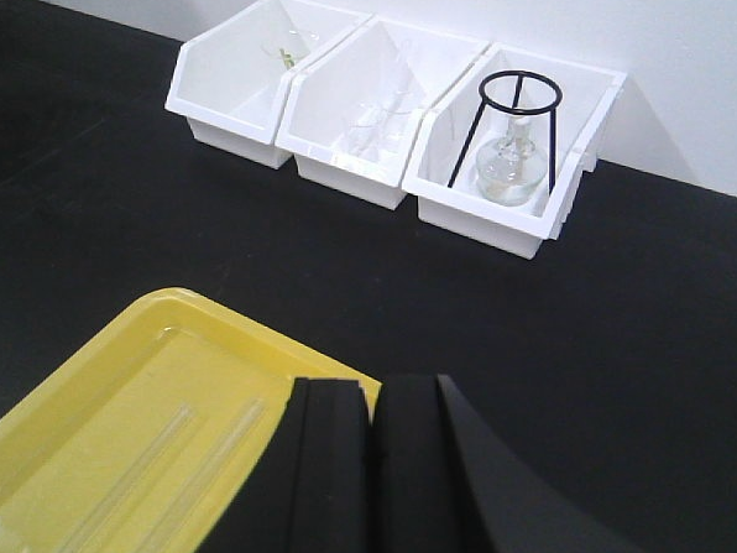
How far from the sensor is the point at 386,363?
530 mm

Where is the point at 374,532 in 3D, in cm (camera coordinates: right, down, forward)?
(0.1, 3.2, 7.9)

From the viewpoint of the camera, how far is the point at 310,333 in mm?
552

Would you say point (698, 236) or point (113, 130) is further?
point (113, 130)

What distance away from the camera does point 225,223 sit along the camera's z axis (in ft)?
2.16

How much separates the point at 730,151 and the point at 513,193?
23.8cm

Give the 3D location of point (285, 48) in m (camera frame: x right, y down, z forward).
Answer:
(-0.113, -0.311, 0.827)

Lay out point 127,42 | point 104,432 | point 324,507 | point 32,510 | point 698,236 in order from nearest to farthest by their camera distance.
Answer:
point 324,507, point 32,510, point 104,432, point 698,236, point 127,42

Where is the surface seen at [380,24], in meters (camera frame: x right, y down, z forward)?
(0.015, -0.313, 0.751)

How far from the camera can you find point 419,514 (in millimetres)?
83

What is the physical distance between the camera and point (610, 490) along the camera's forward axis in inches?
17.89

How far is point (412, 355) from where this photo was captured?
1.757 ft

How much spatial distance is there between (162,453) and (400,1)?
22.58 inches

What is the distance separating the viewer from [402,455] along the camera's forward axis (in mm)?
94

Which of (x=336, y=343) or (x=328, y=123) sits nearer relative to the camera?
(x=336, y=343)

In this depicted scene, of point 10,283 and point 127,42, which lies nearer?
point 10,283

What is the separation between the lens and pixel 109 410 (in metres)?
0.50

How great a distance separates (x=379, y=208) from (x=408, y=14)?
10.17 inches

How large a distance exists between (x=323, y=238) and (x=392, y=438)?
0.55m

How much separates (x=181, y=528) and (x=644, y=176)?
0.61m

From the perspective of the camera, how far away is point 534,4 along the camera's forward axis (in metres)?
0.66

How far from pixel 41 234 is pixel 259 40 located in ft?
1.19

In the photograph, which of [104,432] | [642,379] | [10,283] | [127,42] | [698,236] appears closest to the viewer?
[104,432]
